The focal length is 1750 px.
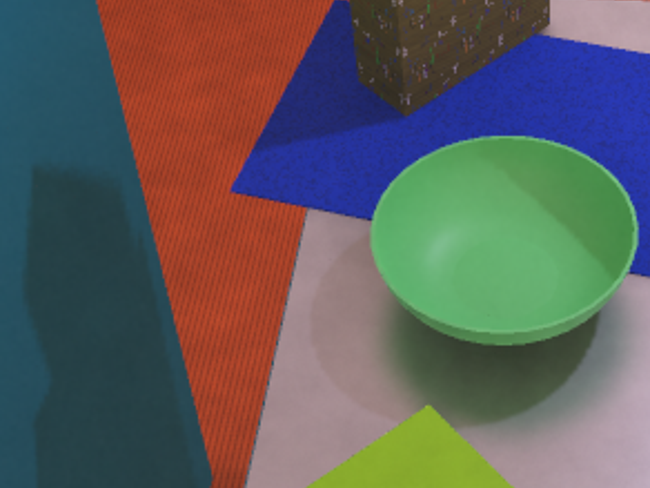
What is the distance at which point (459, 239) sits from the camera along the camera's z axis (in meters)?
1.304

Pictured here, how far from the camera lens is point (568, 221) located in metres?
1.294

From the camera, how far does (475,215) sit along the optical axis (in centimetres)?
131.2

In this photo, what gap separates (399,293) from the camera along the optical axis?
1208mm

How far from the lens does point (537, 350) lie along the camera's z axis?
4.055ft

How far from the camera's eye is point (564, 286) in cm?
126.4

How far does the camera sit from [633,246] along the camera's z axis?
1216mm
